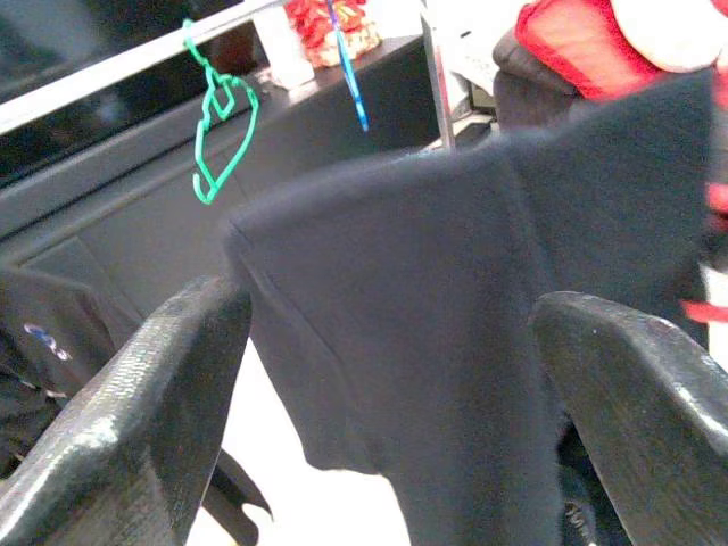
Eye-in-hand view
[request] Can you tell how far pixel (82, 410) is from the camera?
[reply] 0.057 meters, roughly.
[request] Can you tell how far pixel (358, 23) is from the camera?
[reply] 1.416 meters, roughly.
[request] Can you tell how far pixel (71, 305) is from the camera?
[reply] 0.469 meters, roughly.
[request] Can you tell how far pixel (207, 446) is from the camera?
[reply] 0.073 meters, roughly.
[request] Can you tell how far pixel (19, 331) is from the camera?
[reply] 0.498 meters, roughly.
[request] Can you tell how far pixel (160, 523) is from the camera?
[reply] 0.061 meters, roughly.
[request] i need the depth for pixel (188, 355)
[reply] Roughly 0.068 meters.
